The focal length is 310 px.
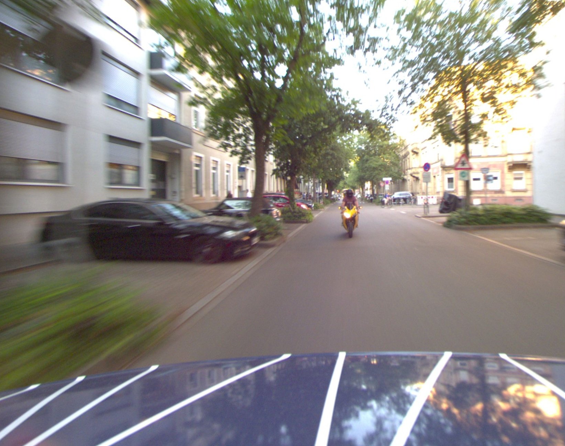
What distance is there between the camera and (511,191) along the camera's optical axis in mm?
27643

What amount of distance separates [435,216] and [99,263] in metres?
16.9

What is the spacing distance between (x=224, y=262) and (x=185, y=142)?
11246mm

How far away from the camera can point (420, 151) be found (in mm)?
41685

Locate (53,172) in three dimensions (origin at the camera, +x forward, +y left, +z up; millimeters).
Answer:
(3357, 2063, 486)

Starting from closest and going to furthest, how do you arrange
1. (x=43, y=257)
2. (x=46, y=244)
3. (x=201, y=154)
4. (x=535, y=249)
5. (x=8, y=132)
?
(x=46, y=244)
(x=43, y=257)
(x=535, y=249)
(x=8, y=132)
(x=201, y=154)

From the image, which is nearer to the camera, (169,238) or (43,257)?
(43,257)

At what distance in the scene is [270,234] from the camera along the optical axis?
9741 millimetres

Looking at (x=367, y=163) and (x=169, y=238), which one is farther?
(x=367, y=163)

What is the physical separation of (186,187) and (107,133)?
6056mm

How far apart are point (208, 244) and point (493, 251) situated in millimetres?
7318

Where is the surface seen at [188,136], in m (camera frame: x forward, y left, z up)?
(16.91, 4.59, 4.46)

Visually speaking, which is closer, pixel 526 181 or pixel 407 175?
pixel 526 181

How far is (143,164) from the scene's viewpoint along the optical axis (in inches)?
577

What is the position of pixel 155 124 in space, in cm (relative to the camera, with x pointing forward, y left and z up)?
(1540, 559, 454)

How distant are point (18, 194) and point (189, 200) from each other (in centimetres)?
925

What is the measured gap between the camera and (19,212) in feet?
32.3

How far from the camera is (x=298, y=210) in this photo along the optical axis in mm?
18388

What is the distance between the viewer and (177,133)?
52.8ft

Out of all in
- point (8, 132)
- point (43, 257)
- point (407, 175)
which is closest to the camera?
point (43, 257)

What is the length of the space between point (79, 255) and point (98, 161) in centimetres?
576

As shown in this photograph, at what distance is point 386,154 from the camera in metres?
48.1

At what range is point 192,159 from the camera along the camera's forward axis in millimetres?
18980
